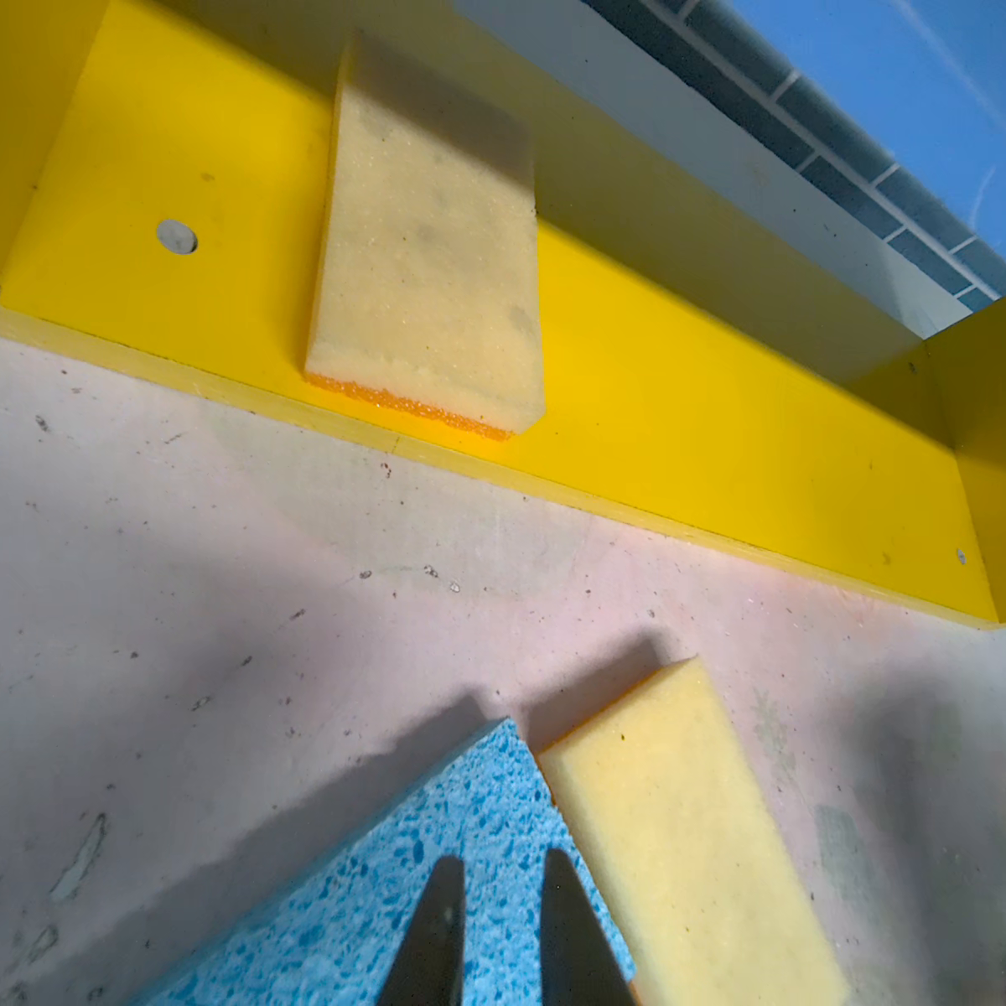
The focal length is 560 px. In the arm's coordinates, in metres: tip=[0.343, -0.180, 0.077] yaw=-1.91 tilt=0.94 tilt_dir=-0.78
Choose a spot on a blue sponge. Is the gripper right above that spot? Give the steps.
Blue sponge: at (314, 945)
Spot straight below the gripper: (381, 846)
Offset right in the picture ≈ -0.014 m
Offset up in the picture ≈ -0.018 m
Picture right, in the arm's axes = (cos(yaw), sin(yaw)) = (cos(-1.91), sin(-1.91)) = (-0.333, -0.943)
Picture up, in the arm's axes = (-sin(yaw), cos(yaw)) = (0.943, -0.333)
Move = offset right * picture right + offset up * picture up = -0.014 * (-0.333, -0.943) + (-0.018) * (0.943, -0.333) = (-0.012, 0.019) m
New position = tip + move = (0.343, -0.180) + (-0.012, 0.019) = (0.331, -0.161) m
Distance to move = sqrt((-0.012)^2 + 0.019^2) = 0.022 m
Lined up (within 0.02 m)? 0.022 >= 0.02, so no
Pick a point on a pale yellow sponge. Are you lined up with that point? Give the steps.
Pale yellow sponge: at (427, 316)
Spot straight below the gripper: (381, 846)
Offset right in the picture ≈ -0.004 m
Offset up in the picture ≈ 0.129 m
Picture right, in the arm's axes = (cos(yaw), sin(yaw)) = (cos(-1.91), sin(-1.91)) = (-0.333, -0.943)
Picture up, in the arm's axes = (-sin(yaw), cos(yaw)) = (0.943, -0.333)
Move = offset right * picture right + offset up * picture up = -0.004 * (-0.333, -0.943) + 0.129 * (0.943, -0.333) = (0.123, -0.039) m
New position = tip + move = (0.343, -0.180) + (0.123, -0.039) = (0.466, -0.219) m
Distance to move = sqrt(0.123^2 + (-0.039)^2) = 0.129 m
Lined up (within 0.02 m)? 0.129 >= 0.02, so no
